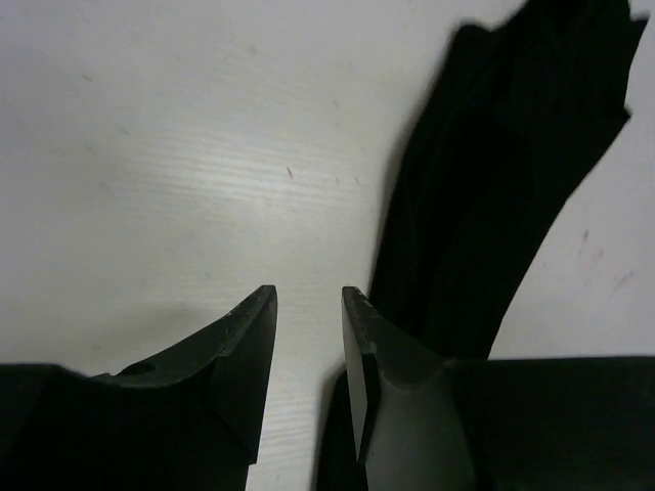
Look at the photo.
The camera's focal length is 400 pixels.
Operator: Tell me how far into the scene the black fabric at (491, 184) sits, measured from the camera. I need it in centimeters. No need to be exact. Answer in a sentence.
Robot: The range from the camera to the black fabric at (491, 184) is 29 centimeters.
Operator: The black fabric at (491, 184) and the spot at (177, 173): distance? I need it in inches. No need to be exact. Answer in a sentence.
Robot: The straight-line distance between the black fabric at (491, 184) and the spot at (177, 173) is 8 inches.
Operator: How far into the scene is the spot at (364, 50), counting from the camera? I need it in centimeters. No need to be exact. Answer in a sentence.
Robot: The distance from the camera to the spot at (364, 50) is 24 centimeters.
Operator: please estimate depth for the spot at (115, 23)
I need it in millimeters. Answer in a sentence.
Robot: Relative to the camera, the spot at (115, 23) sits at a depth of 173 millimeters.
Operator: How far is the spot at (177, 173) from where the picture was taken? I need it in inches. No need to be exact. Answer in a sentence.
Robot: The spot at (177, 173) has a depth from the camera of 7 inches.
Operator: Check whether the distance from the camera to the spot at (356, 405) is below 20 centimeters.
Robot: yes
